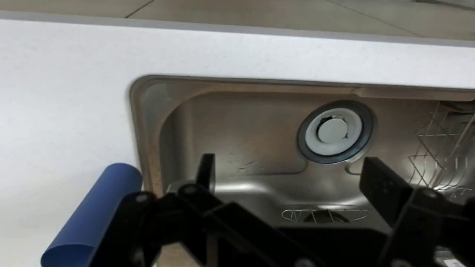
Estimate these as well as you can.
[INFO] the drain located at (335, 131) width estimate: 20 centimetres
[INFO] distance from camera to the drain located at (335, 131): 70 centimetres
